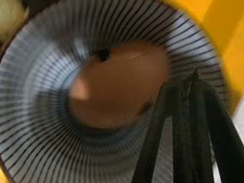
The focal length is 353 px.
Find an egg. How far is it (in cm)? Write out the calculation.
Pixel: (118, 83)
Edges: (82, 124), (154, 44)
Apparent span = √((154 − 82)² + (124 − 44)²) = 108 px
Actual span ≈ 5.6 cm
Depth = focal length × actual span ÷ apparent span = 353 × 5.6 ÷ 108 = 18.3 cm
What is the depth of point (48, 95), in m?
0.167
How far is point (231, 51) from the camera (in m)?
0.225
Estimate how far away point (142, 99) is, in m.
0.178
